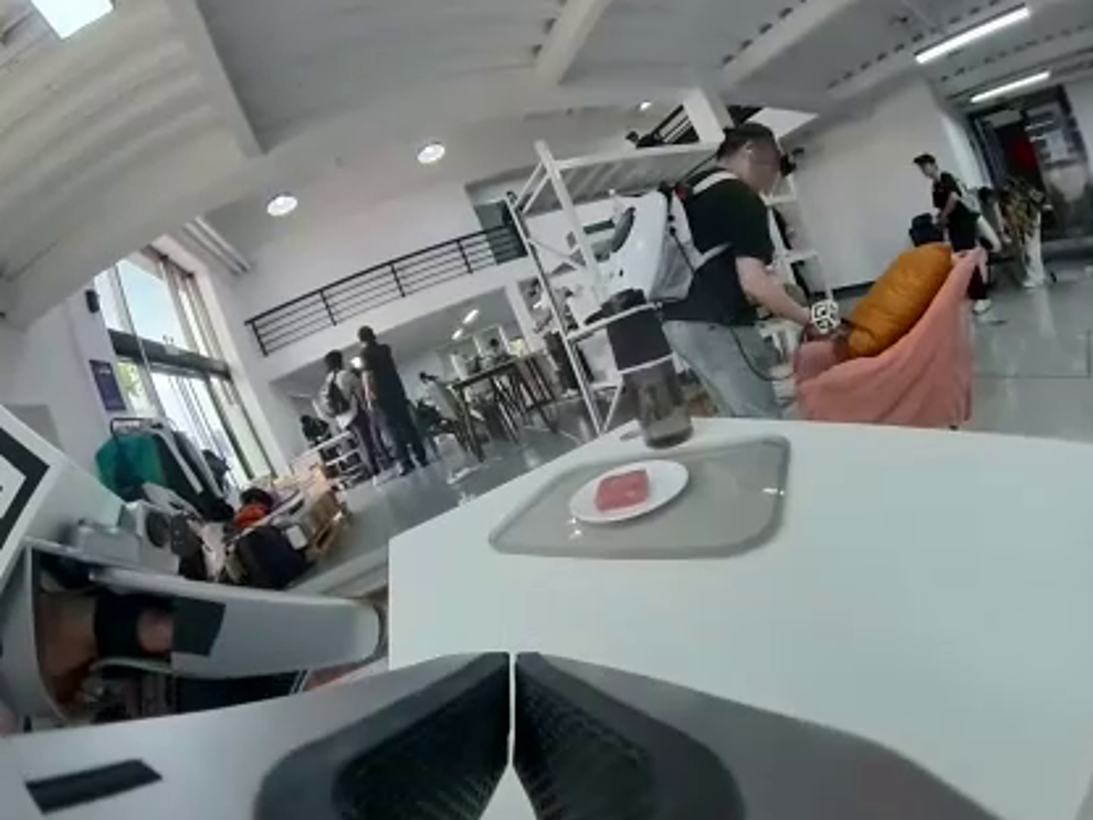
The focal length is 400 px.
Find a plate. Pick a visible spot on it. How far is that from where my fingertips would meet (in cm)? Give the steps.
Where the fingertips would meet: at (496, 647), depth ≈ 10.7 cm
Plate: at (668, 477), depth ≈ 48.5 cm
Forward = object depth − fingertip depth = 48.5 − 10.7 = 37.8 cm
Right of the fingertips ≈ 19.3 cm
Down from the fingertips ≈ -3.2 cm
Straight-line distance = √(forward² + right² + down²) = √(37.8² + 19.3² + (-3.2)²) = 42.6 cm
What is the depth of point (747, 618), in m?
0.23
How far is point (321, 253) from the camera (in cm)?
358.2
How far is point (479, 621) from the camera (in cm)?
35.5
